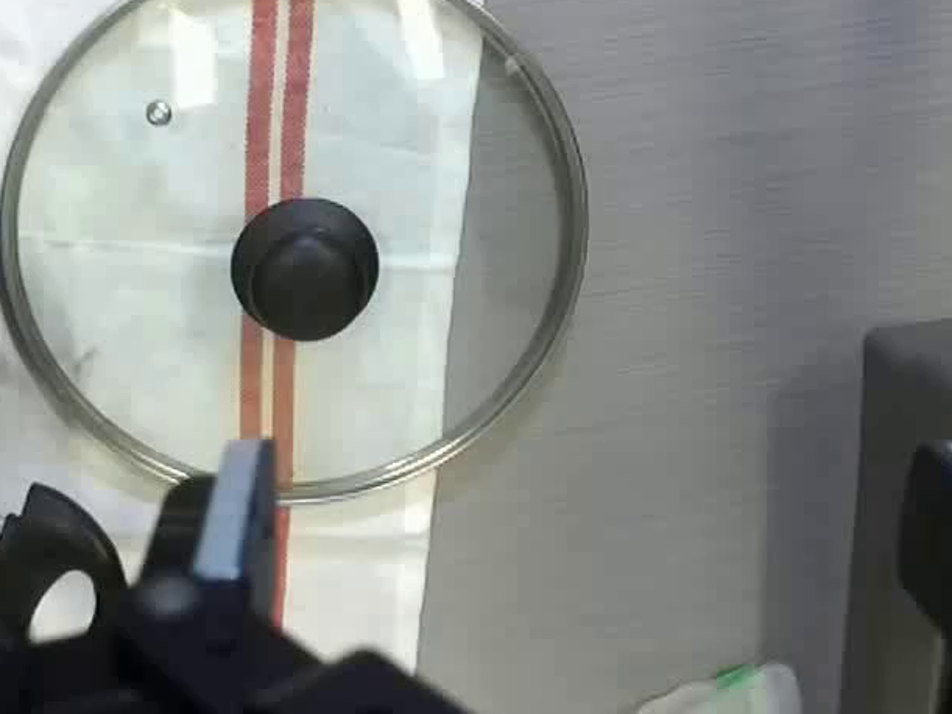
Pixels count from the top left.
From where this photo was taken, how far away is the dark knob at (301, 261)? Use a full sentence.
Looking through the camera, the dark knob at (301, 261) is about 434 millimetres away.
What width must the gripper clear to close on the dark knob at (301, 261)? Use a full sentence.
Width-wise, the dark knob at (301, 261) comes in at 56 millimetres.
